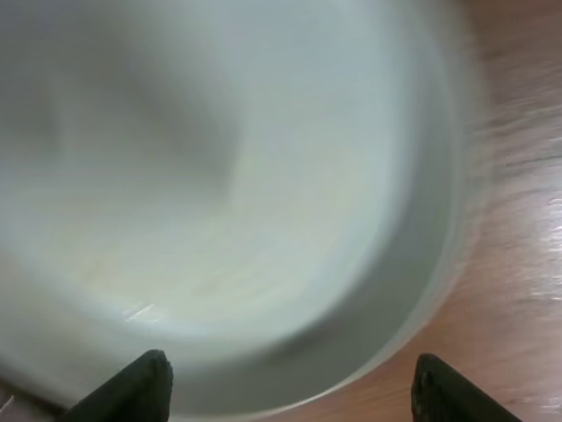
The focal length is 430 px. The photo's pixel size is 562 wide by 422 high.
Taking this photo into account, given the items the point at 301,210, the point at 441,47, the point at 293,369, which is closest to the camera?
the point at 441,47

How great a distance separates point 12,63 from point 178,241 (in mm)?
81

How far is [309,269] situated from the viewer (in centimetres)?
17.1

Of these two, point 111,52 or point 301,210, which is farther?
point 301,210

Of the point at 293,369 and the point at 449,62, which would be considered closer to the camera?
the point at 449,62

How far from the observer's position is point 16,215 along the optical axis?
16.3cm

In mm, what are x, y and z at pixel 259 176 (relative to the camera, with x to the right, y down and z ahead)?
(-8, -12, 157)

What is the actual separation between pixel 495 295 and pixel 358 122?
0.305 feet

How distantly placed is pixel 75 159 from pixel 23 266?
4.8cm

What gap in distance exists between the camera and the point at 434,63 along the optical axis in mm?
133

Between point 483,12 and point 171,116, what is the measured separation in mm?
106

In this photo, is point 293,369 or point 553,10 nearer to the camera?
point 553,10

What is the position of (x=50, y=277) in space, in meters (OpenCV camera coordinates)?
(-0.092, 0.026, 0.172)

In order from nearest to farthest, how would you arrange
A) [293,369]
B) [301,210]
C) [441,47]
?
[441,47] < [301,210] < [293,369]

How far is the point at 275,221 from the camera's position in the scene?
0.538ft

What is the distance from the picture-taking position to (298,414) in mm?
212

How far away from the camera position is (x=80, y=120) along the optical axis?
0.494 ft

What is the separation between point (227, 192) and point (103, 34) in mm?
66

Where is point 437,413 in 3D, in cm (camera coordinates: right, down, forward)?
(2.9, 3.7, 7.8)

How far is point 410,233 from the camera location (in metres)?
0.158

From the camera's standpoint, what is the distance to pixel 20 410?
223mm

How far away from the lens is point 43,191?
16.2 centimetres

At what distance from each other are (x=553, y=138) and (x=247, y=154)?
0.105 m
